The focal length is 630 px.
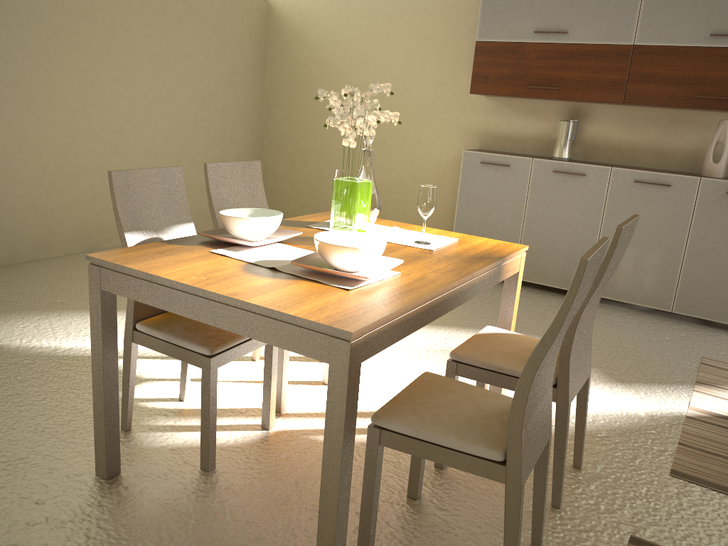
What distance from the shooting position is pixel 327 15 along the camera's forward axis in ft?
19.4

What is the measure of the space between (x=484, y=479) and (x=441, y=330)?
5.29 feet

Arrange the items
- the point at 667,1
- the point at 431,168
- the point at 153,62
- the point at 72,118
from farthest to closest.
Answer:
the point at 431,168 → the point at 153,62 → the point at 72,118 → the point at 667,1

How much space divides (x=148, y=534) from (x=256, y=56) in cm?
522

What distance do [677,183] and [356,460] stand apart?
10.5ft

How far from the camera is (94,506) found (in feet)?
6.66

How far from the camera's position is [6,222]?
4418 mm

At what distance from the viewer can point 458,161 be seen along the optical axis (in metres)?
5.51

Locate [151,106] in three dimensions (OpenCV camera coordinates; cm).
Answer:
(-177, -139, 527)

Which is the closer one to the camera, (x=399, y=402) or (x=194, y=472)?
(x=399, y=402)

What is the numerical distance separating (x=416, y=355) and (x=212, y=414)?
4.96 feet

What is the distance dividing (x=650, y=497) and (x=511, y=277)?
0.98 meters

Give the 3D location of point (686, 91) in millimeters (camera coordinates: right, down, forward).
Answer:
(2159, -1216, 4222)

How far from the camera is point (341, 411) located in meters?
1.57

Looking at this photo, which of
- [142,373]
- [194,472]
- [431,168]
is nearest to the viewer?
[194,472]

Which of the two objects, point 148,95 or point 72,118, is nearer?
point 72,118

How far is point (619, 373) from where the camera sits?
346cm

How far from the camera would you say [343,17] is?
19.1 feet

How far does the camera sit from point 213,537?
1.93m

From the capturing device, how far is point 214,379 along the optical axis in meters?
2.19

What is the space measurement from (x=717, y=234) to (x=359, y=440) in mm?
3114

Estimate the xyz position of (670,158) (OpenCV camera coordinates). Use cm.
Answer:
(226, -85, 465)

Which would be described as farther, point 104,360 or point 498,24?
point 498,24
